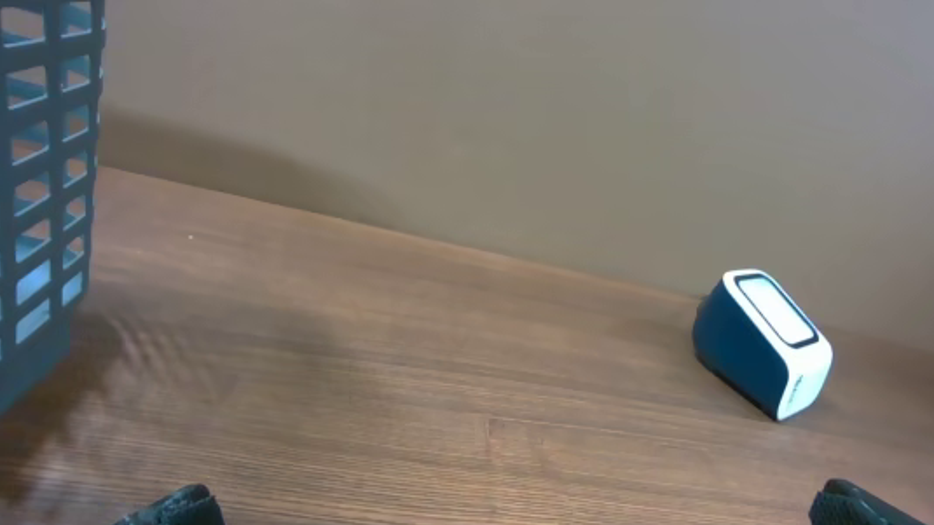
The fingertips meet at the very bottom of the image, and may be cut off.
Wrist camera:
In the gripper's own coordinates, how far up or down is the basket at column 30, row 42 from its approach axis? up by 7.1 cm
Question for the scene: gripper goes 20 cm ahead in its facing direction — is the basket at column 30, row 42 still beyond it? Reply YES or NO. NO
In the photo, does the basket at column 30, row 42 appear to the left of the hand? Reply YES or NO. YES
